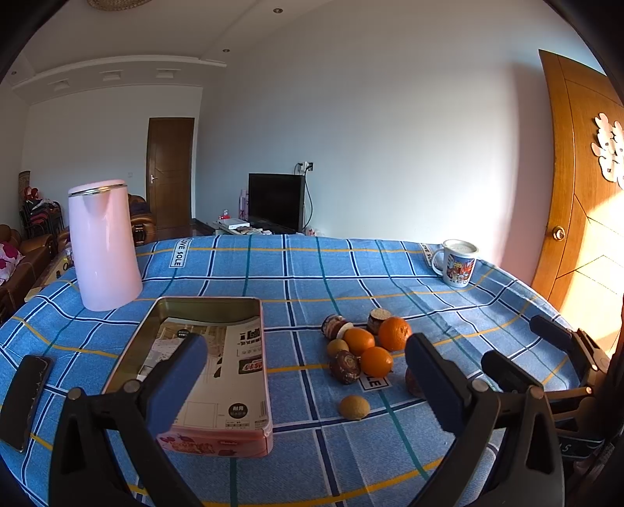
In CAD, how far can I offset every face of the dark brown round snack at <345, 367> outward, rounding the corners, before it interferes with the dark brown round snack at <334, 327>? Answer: 1.6 in
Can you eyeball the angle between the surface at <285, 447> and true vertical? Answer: 90°
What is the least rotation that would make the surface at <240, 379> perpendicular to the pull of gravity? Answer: 4°
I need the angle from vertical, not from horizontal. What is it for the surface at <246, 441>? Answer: 5°
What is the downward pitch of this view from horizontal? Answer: 19°
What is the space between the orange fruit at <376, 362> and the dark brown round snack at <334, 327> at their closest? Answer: 1.8 in
